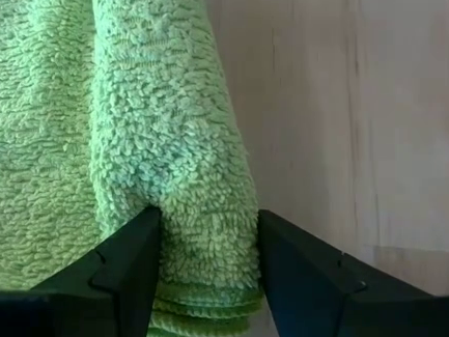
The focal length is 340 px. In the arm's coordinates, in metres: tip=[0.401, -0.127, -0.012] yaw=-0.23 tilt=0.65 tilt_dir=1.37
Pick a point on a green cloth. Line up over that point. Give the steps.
Green cloth: pixel (81, 133)
Where the gripper would land: (213, 226)
Error right in the picture ≈ -0.047 m
Error up in the picture ≈ 0.034 m
Picture right, in the arm's axes = (cos(yaw), sin(yaw)) = (cos(-0.23), sin(-0.23)) = (0.974, -0.228)
Picture up, in the arm's axes = (-sin(yaw), cos(yaw)) = (0.228, 0.974)
Move = error right × picture right + error up × picture up = -0.047 × (0.974, -0.228) + 0.034 × (0.228, 0.974) = (-0.038, 0.044) m
New position = tip + move = (0.401, -0.127) + (-0.038, 0.044) = (0.363, -0.083) m
Length of the move = √((-0.038)² + 0.044²) = 0.058 m
Already lined up (within 0.02 m)? 0.058 ≥ 0.02, so no
